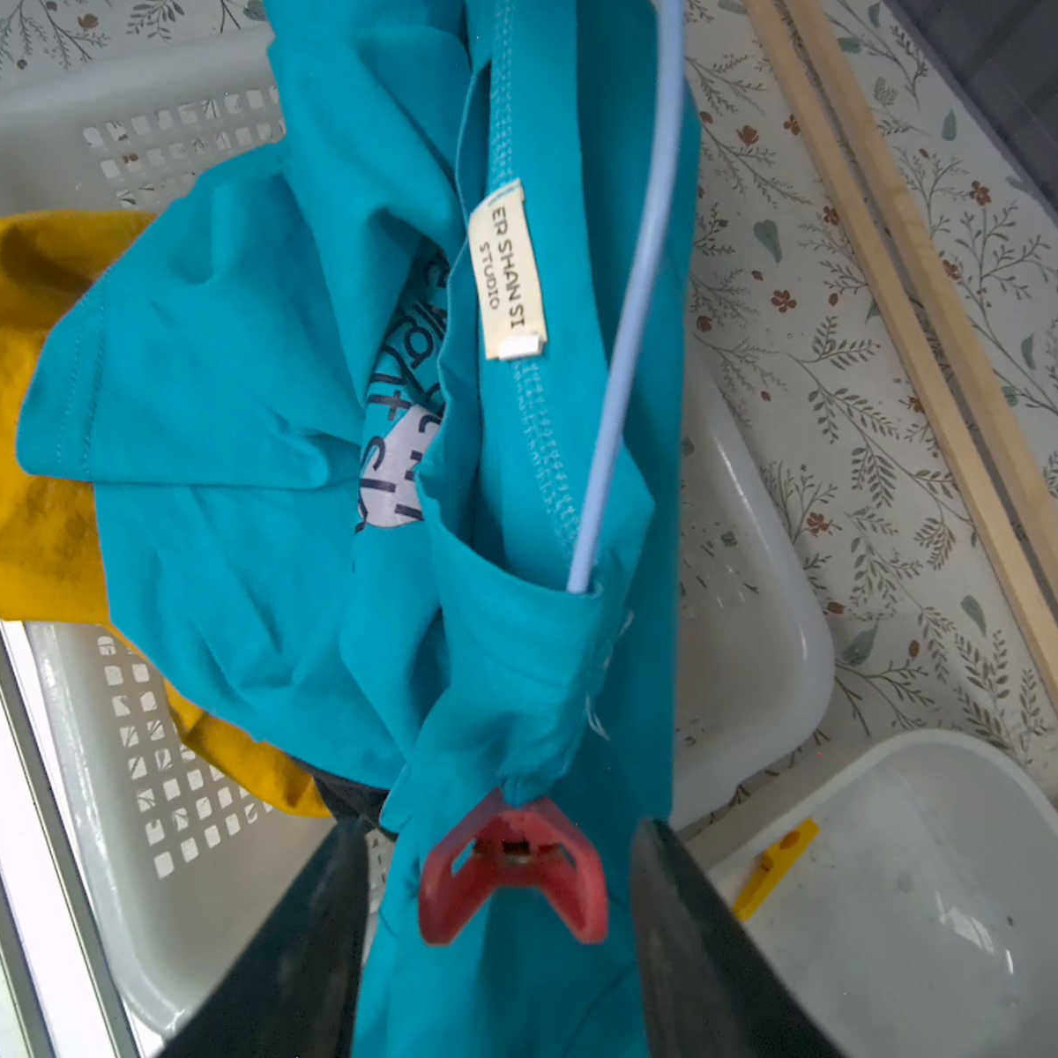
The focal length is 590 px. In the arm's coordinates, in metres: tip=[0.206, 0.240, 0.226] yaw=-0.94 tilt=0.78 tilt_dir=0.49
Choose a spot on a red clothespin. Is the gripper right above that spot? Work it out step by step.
Red clothespin: at (513, 868)
Where the gripper would land: (500, 840)
Gap right in the picture: about 0.002 m
Gap up in the picture: about -0.004 m
Picture right, in the arm's axes = (cos(yaw), sin(yaw)) = (cos(-0.94), sin(-0.94)) = (0.590, -0.808)
Picture up, in the arm's axes = (-sin(yaw), cos(yaw)) = (0.808, 0.590)
Move = gap right * picture right + gap up * picture up = 0.002 * (0.590, -0.808) + (-0.004) * (0.808, 0.590) = (-0.002, -0.004) m
Goal = tip + move = (0.206, 0.240) + (-0.002, -0.004) = (0.204, 0.236) m
Length of the move = sqrt((-0.002)^2 + (-0.004)^2) = 0.004 m
Lined up (within 0.02 m)? 0.004 < 0.02, so yes
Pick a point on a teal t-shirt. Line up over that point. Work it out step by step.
Teal t-shirt: at (254, 366)
Where the gripper would land: (500, 840)
Gap right in the picture: about -0.066 m
Gap up in the picture: about 0.106 m
Picture right, in the arm's axes = (cos(yaw), sin(yaw)) = (cos(-0.94), sin(-0.94)) = (0.590, -0.808)
Picture up, in the arm's axes = (-sin(yaw), cos(yaw)) = (0.808, 0.590)
Move = gap right * picture right + gap up * picture up = -0.066 * (0.590, -0.808) + 0.106 * (0.808, 0.590) = (0.047, 0.116) m
Goal = tip + move = (0.206, 0.240) + (0.047, 0.116) = (0.253, 0.356) m
Length of the move = sqrt(0.047^2 + 0.116^2) = 0.125 m
Lined up already (within 0.02 m)? 0.125 >= 0.02, so no
